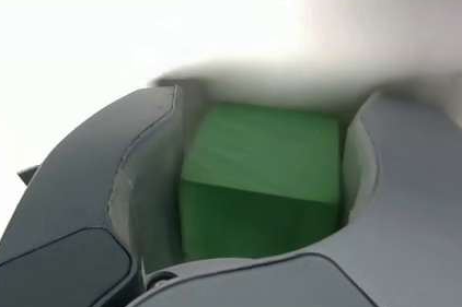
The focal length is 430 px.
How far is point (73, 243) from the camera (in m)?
0.073
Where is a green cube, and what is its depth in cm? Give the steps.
Location: (263, 178)
Endpoints: (180, 183), (340, 177)
Size in the image = sqrt((340 - 180)^2 + (183 - 177)^2) = 160 px
Actual size: about 3.9 cm
Distance = focal length * actual size / size in the image = 430 * 3.9 / 160 = 10.5 cm
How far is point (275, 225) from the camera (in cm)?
10.6
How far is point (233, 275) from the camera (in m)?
0.060
